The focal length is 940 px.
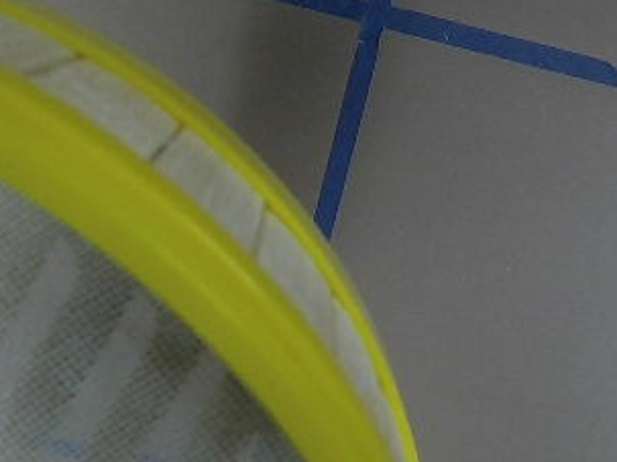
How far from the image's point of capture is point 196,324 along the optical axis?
0.105m

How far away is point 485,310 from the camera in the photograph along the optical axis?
17.90 inches

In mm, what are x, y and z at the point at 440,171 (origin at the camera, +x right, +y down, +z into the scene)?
(61, -27, 435)

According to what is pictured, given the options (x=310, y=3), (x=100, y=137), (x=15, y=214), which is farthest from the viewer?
(x=310, y=3)

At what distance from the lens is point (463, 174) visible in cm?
43.5

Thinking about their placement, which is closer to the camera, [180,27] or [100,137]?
[100,137]

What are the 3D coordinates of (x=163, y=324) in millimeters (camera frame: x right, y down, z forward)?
(-22, 14, 143)

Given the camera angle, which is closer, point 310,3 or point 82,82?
point 82,82

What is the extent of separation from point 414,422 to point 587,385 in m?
0.090

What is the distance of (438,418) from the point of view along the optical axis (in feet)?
1.548

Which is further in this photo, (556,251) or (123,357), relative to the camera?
(556,251)

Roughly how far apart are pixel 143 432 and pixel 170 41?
0.291 metres

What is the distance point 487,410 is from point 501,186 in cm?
11.7

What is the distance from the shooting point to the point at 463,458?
480mm

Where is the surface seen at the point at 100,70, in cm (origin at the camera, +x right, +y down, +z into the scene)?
(-2.9, -2.2, 13.5)

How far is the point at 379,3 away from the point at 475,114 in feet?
0.214

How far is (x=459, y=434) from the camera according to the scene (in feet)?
1.557

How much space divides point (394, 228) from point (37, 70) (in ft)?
1.104

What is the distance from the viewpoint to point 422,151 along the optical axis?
0.432 metres

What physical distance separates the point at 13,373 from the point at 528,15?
325 millimetres

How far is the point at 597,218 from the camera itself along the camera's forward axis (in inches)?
17.44

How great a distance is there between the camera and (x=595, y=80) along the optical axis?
16.70 inches

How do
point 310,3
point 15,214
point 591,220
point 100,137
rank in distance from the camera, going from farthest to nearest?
point 591,220 → point 310,3 → point 15,214 → point 100,137
